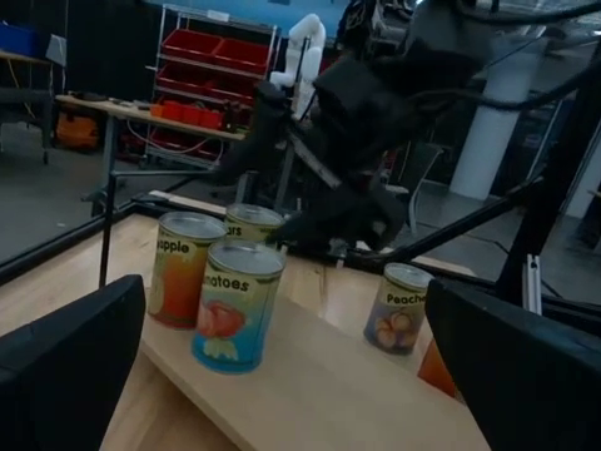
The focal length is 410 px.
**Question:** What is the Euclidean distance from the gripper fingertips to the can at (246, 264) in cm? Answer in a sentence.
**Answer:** I'd put it at 22.8 centimeters.

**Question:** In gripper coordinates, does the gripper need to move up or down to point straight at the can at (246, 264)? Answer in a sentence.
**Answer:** Shift down.

